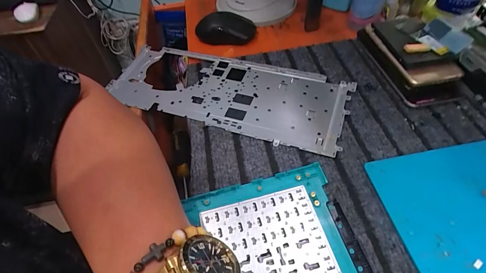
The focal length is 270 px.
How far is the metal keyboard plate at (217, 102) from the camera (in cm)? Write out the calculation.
Edge pixels: (112, 81), (341, 127)
Actual size ~ 33.6 cm
Size in pixels = sqrt((341 - 112)**2 + (127 - 81)**2) = 234 px
Depth = focal length * actual size / size in pixels = 270 * 33.6 / 234 = 38.8 cm
